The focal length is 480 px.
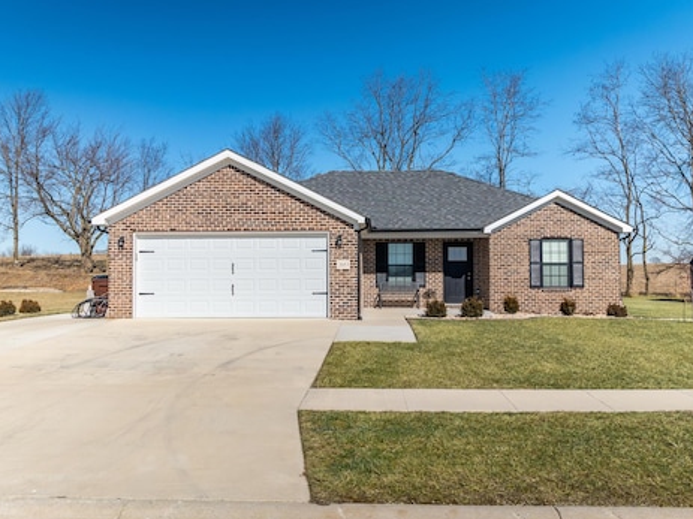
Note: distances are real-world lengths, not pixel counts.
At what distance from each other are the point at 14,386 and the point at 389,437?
18.1 feet

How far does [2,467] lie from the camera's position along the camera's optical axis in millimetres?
4161

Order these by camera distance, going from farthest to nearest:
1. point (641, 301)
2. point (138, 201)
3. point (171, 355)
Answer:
point (641, 301), point (138, 201), point (171, 355)

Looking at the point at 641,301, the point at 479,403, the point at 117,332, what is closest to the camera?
the point at 479,403

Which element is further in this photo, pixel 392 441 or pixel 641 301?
pixel 641 301

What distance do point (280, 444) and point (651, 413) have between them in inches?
165

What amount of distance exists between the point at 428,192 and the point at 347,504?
56.6 ft

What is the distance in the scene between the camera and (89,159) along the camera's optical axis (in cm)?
3759

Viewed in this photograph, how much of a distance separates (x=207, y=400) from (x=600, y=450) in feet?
14.7

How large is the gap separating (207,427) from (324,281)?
341 inches

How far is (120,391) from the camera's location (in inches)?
259

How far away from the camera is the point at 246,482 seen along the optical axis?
3814 millimetres

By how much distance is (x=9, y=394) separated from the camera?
6425 millimetres

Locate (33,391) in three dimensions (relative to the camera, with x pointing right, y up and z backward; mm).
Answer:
(-4228, -1782, -6572)

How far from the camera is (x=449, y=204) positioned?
1837 centimetres

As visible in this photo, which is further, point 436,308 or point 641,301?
point 641,301

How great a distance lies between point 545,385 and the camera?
264 inches

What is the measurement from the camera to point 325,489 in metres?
3.60

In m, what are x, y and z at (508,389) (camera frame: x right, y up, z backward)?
(2.23, -1.79, -6.51)

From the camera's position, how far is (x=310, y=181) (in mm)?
21129

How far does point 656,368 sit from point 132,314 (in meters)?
12.7

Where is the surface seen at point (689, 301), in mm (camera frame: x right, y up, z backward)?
(17673, -2157, -24087)
